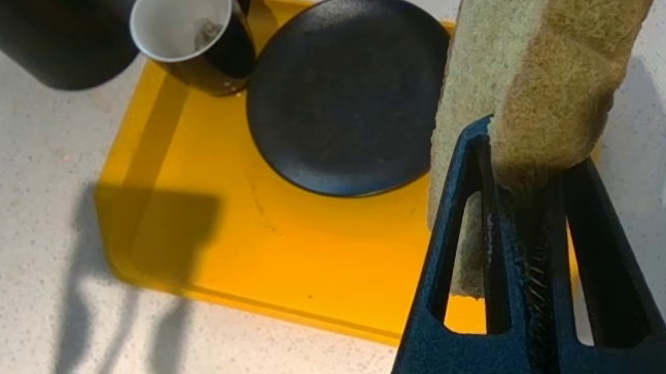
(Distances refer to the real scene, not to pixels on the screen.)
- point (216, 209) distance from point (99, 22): 21 centimetres.
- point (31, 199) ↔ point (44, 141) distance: 6 centimetres.
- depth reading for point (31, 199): 69 centimetres.
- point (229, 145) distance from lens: 65 centimetres.
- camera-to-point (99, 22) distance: 66 centimetres.
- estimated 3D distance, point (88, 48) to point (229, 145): 16 centimetres.
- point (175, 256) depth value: 63 centimetres.
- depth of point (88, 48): 67 centimetres.
